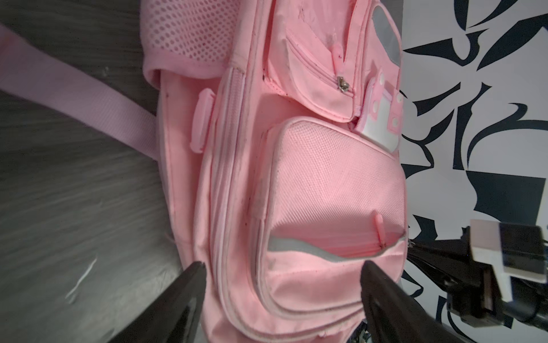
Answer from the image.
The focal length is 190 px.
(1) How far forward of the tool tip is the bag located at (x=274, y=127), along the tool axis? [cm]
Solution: 7.9
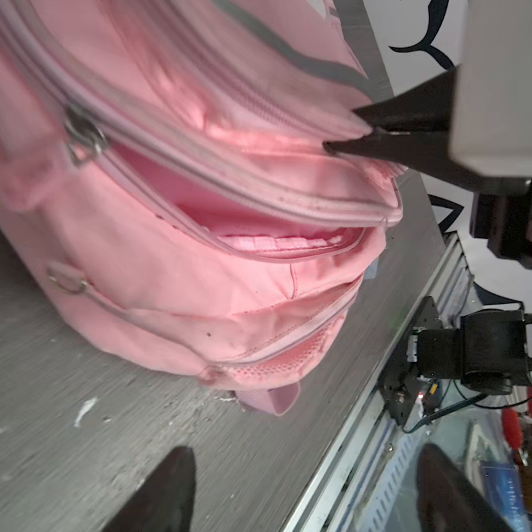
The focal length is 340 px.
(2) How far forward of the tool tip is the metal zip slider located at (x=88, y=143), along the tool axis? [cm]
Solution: 5.0
